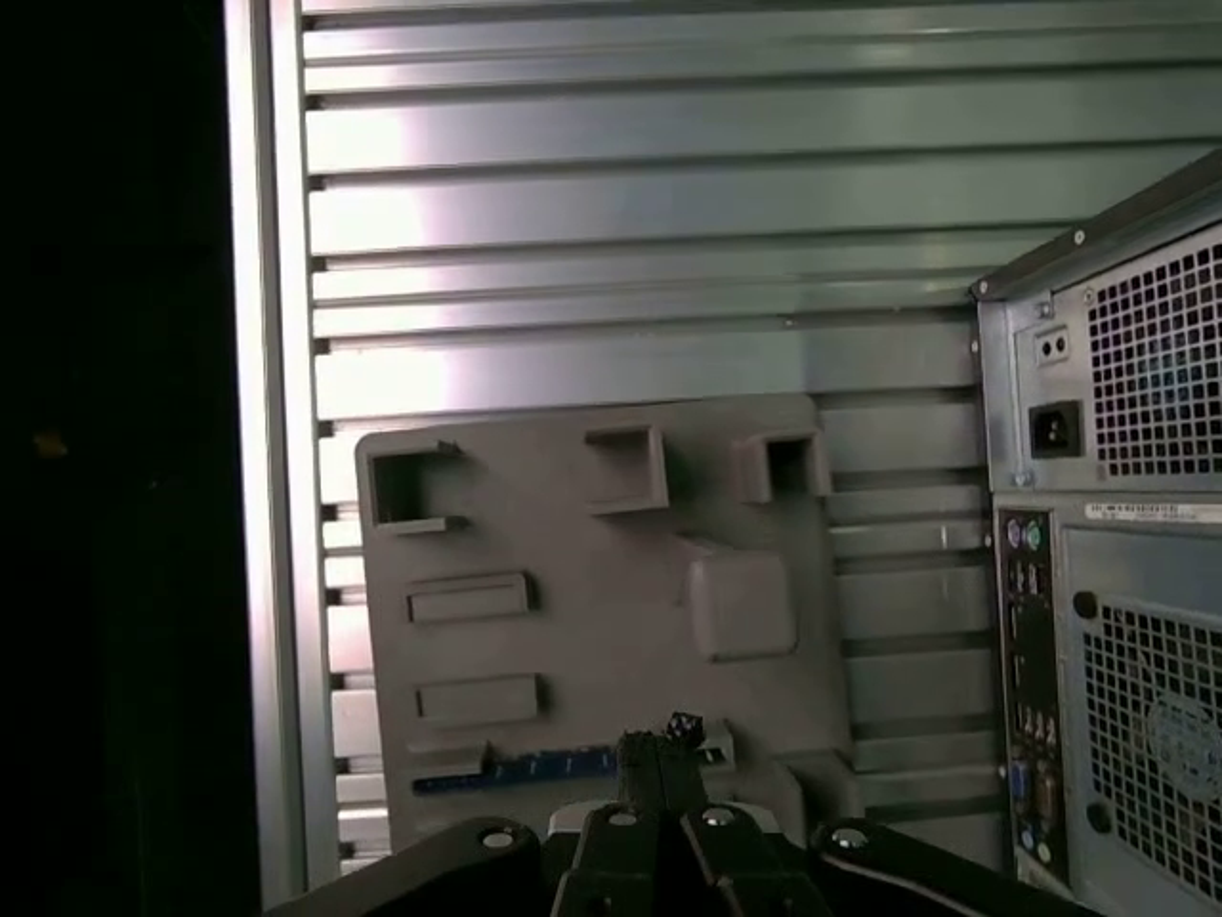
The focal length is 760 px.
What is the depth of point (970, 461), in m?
0.36
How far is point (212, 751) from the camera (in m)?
1.12
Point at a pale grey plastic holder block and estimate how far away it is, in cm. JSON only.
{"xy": [608, 591], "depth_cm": 35.3}
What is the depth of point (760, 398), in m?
0.36
